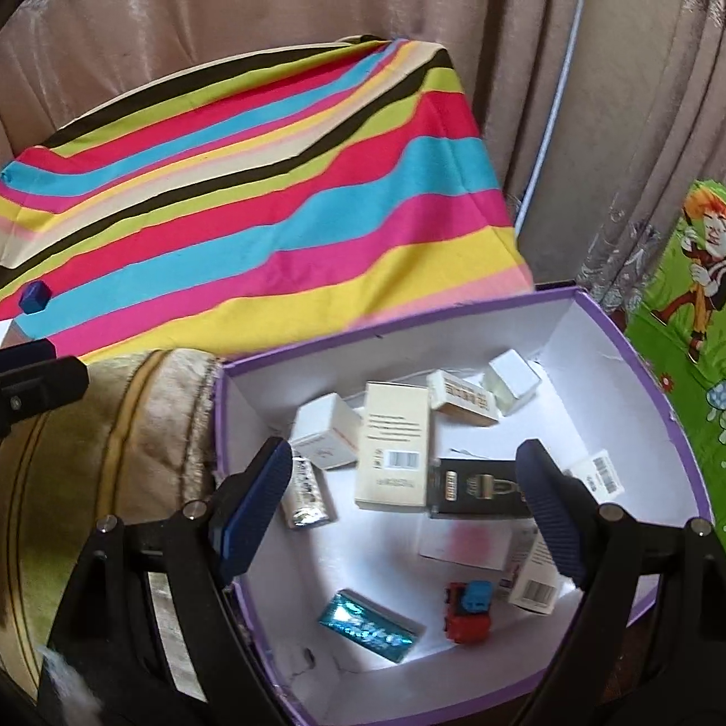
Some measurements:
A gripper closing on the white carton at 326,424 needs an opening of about 5.2 cm.
